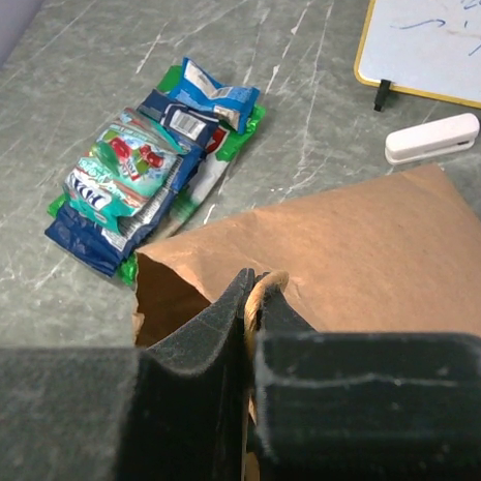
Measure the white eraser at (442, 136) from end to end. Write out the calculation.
Real size ≈ 10.6 cm
Endpoints: (385, 151), (479, 127)
Apparent size = √((479 - 385)² + (151 - 127)²) = 97 px
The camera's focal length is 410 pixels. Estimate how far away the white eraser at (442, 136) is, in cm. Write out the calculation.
Distance from the camera = focal length × real size / apparent size = 410 × 10.6 / 97 = 44.8 cm
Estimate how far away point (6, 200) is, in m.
0.625
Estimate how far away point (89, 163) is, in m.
0.528
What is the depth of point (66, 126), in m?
0.644
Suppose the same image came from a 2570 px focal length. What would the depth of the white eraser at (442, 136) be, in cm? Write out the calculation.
Distance from the camera = focal length × real size / apparent size = 2570 × 10.6 / 97 = 280.8 cm
